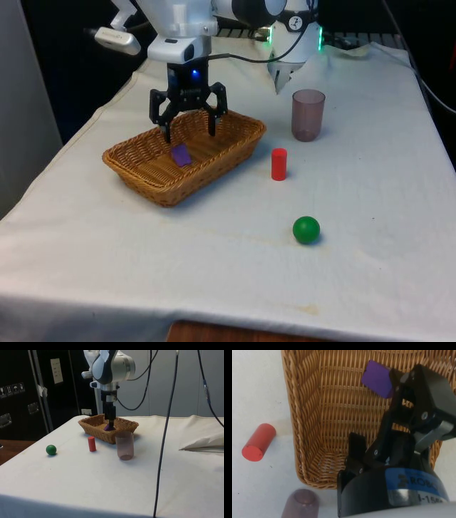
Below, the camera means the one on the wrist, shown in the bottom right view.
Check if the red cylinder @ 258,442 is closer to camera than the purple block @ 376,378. nope
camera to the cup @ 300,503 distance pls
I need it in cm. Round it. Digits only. 40
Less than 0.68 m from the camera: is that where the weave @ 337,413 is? yep
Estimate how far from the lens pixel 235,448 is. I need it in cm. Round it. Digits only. 37
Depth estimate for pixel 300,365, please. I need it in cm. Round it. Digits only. 23
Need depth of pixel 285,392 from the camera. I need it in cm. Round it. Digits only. 31
